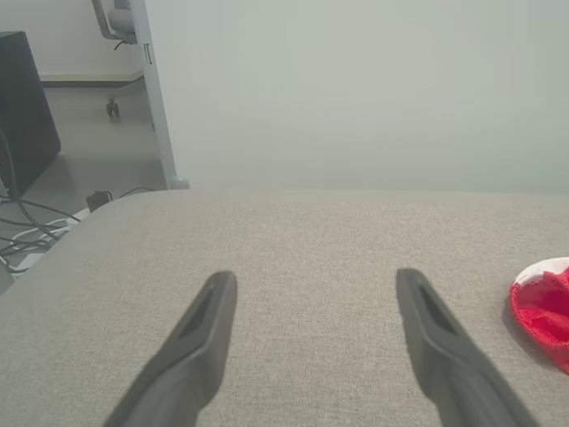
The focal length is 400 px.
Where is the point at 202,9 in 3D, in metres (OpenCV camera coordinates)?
(-0.142, -0.358, 0.756)

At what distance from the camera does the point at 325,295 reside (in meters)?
0.342

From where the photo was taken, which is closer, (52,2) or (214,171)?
(214,171)

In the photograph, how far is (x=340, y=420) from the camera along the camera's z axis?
244 mm

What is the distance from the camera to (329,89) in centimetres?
78.9

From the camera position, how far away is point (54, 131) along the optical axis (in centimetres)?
178.9

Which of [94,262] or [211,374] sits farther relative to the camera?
[94,262]

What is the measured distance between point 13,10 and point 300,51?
280.7 cm

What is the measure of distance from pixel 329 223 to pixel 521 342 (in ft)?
0.769

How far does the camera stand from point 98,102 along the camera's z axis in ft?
8.803

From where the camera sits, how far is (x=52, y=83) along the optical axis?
9.662ft

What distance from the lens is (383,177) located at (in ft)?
2.815

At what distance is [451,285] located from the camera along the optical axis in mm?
342

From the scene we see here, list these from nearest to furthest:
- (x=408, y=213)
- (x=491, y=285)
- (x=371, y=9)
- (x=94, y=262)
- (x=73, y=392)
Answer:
(x=73, y=392) → (x=491, y=285) → (x=94, y=262) → (x=408, y=213) → (x=371, y=9)

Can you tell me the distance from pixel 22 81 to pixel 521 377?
179.5cm

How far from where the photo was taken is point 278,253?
0.402 meters

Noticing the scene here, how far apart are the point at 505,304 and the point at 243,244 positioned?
25.8 cm

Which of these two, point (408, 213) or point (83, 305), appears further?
point (408, 213)

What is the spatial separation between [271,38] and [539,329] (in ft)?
2.175

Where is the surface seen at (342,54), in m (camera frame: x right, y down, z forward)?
(0.109, -0.289, 0.755)

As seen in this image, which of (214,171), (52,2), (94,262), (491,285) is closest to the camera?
(491,285)

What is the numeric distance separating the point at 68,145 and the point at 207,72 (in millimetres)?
1503

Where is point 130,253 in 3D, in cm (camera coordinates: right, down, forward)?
(-15.9, 4.3, 43.1)
